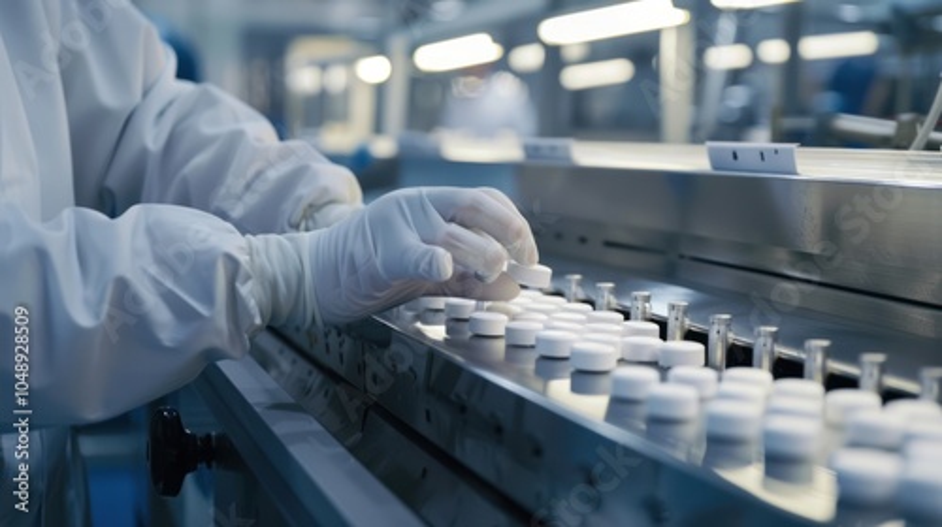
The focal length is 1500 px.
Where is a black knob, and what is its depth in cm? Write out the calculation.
Location: (174, 450)
Endpoints: (174, 409), (176, 494)
Span in the image = sqrt((176 - 174)**2 + (494 - 409)**2) = 85 px
Real span ~ 5.3 cm
Depth = focal length * real span / span in the image = 1500 * 5.3 / 85 = 93.5 cm
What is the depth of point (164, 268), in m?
0.916
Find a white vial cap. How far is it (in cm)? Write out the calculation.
Location: (865, 475)
Endpoints: (831, 467), (897, 482)
Span in the image = sqrt((897 - 831)**2 + (482 - 467)**2) = 68 px
Real span ~ 2.7 cm
Depth = focal length * real span / span in the image = 1500 * 2.7 / 68 = 59.6 cm
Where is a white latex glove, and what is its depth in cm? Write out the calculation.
Location: (390, 256)
Endpoints: (255, 287), (526, 226)
Span in the image = sqrt((526 - 255)**2 + (287 - 226)**2) = 278 px
Real span ~ 17.6 cm
Depth = focal length * real span / span in the image = 1500 * 17.6 / 278 = 95.0 cm
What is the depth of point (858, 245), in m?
0.920
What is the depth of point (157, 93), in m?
1.355
